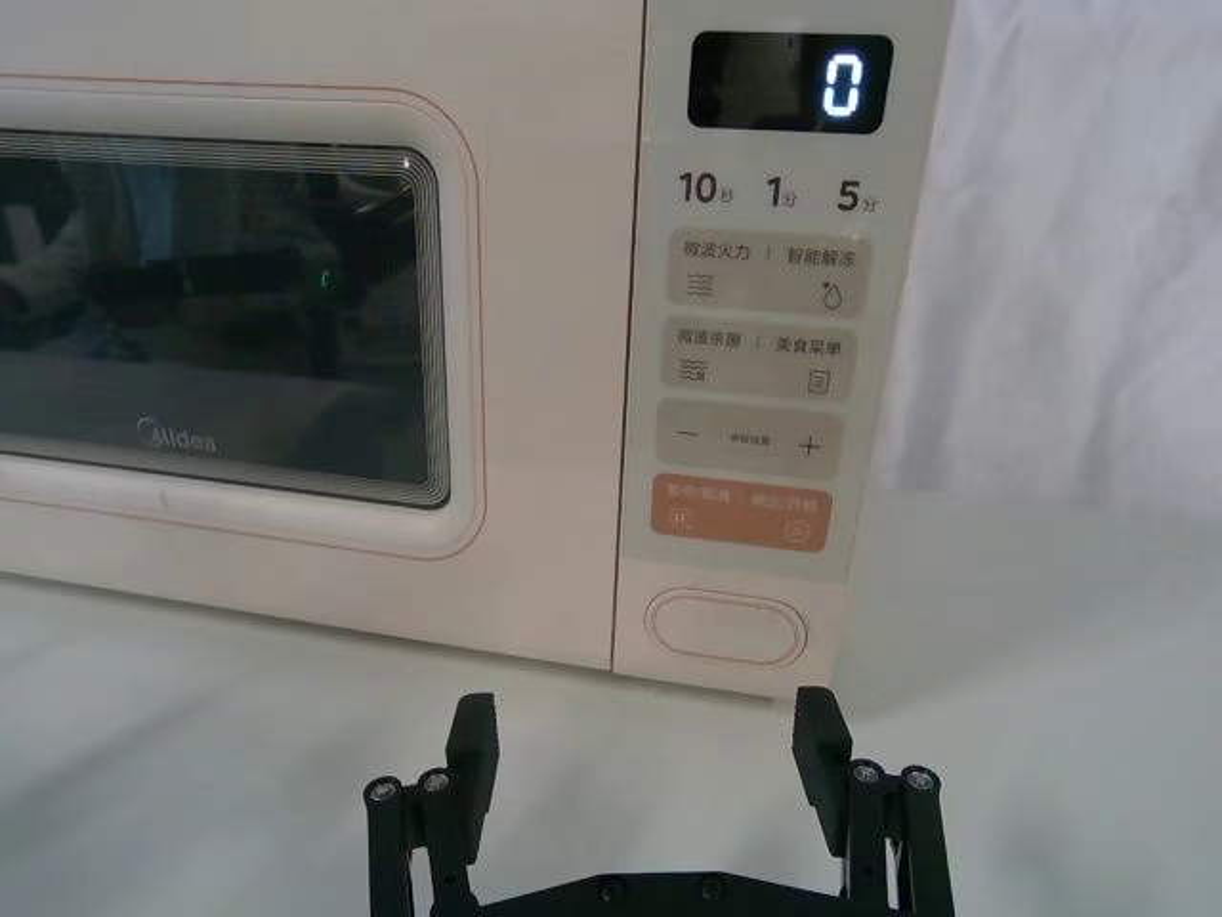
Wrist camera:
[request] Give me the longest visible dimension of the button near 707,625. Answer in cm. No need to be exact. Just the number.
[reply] 6
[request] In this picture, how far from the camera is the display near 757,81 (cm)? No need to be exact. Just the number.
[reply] 20
